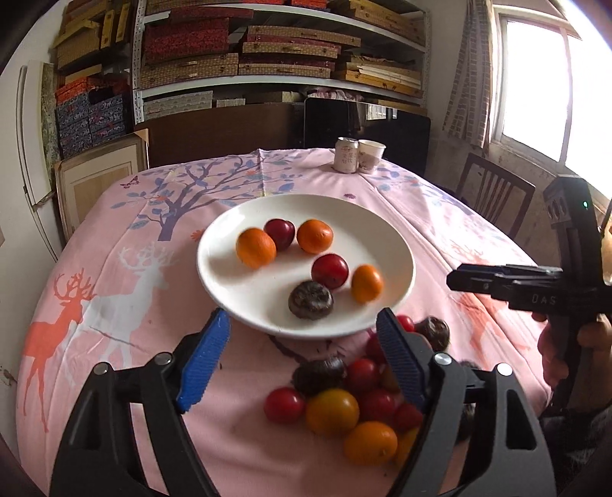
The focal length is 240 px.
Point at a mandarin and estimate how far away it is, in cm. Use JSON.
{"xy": [256, 249], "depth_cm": 24.6}
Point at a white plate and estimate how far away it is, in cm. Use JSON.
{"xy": [256, 297], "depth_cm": 24.0}
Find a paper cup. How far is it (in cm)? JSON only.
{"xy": [370, 150], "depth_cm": 56.6}
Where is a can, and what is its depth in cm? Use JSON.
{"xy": [345, 161], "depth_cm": 58.1}
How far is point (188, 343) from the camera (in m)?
0.081
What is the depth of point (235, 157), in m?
0.638
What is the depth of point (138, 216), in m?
0.368
